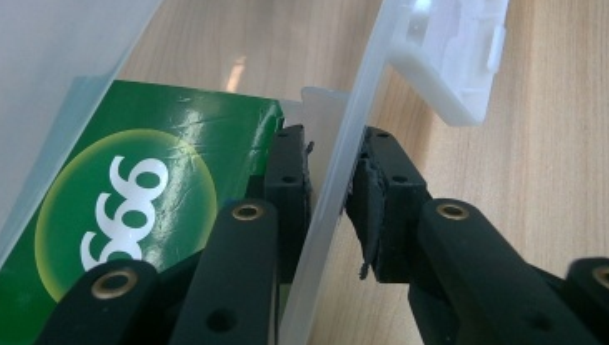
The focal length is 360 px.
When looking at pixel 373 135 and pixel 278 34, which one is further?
pixel 278 34

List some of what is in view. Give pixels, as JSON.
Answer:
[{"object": "green carton", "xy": [143, 209]}]

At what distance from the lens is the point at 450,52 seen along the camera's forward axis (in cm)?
12.1

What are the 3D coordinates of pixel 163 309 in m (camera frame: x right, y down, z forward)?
(-0.025, 0.024, 0.064)

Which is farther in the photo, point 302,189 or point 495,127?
point 495,127

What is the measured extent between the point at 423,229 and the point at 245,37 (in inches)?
7.16

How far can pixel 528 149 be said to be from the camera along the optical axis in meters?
0.175

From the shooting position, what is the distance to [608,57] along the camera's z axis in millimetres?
186

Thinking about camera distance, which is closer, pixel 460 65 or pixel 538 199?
pixel 460 65

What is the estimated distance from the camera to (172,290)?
0.066 meters

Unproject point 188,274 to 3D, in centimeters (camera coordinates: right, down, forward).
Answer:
(-2.2, 1.9, 6.9)

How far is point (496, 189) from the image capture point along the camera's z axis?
17.0cm

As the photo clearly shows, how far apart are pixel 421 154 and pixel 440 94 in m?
0.063

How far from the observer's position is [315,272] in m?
0.084

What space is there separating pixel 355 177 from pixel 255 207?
30 millimetres

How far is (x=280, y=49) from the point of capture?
8.34 inches

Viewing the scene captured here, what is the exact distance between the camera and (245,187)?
0.310 feet
